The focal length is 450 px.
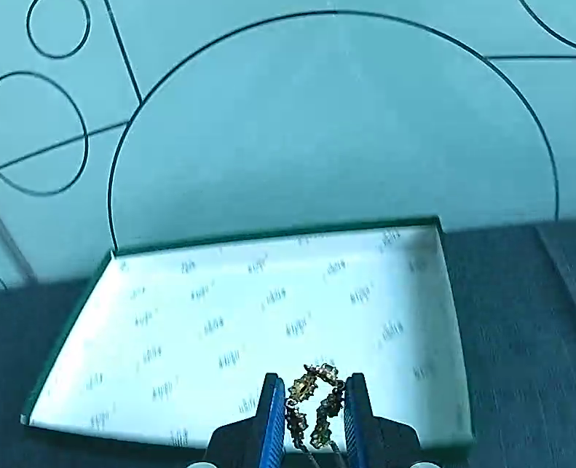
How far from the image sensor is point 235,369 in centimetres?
33.4

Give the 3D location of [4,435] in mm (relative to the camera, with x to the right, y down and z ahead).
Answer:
(-268, 177, 323)

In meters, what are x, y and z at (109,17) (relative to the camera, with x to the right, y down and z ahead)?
(-0.161, -0.197, 0.348)

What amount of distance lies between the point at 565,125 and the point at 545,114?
2.7 cm

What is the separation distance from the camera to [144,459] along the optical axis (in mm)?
282

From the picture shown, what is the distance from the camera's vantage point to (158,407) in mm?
319

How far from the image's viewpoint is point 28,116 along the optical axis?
407mm

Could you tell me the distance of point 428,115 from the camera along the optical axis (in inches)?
15.14

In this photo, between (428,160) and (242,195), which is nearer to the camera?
(428,160)

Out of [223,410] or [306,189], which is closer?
[223,410]

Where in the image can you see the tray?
[447,320]

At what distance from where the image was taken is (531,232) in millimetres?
383

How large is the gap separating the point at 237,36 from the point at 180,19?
0.172 feet

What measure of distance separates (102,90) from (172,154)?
97 millimetres

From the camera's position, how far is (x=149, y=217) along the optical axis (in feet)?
1.565

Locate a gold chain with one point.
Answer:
[316,402]

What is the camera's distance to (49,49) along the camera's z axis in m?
0.364

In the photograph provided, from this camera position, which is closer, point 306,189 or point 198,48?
point 198,48

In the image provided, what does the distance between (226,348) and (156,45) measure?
26.9cm
